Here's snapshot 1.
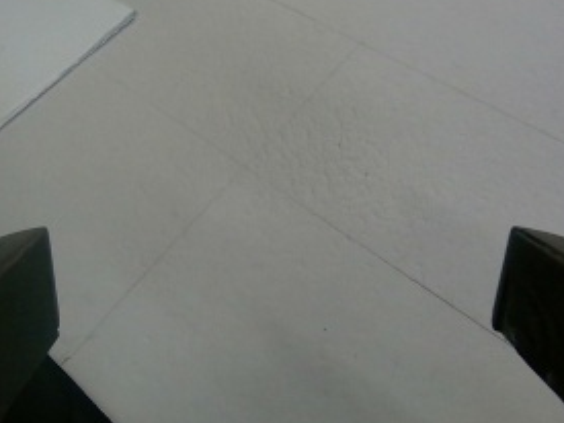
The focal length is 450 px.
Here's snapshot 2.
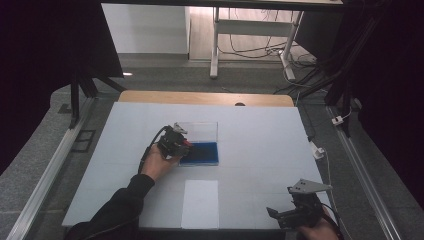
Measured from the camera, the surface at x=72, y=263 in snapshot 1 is 6.8 in away.
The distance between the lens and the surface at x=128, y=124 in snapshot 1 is 8.1 in.
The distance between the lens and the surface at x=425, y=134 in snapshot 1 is 8.1 in.
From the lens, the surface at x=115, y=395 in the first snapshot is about 6.0 in away.
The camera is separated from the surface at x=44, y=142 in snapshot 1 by 7.8 in.
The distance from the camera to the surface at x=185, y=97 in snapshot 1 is 8.4 in.
